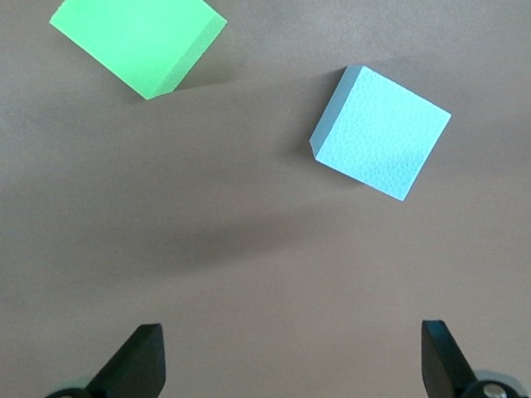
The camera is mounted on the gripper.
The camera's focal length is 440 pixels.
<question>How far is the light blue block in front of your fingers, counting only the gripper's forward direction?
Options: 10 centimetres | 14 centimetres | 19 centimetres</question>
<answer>10 centimetres</answer>
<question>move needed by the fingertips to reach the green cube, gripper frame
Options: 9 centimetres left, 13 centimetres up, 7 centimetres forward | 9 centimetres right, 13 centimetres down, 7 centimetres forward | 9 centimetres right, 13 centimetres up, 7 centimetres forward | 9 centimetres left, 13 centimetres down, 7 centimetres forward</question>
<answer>9 centimetres left, 13 centimetres up, 7 centimetres forward</answer>
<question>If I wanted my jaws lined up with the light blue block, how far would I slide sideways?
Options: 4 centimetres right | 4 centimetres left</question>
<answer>4 centimetres right</answer>
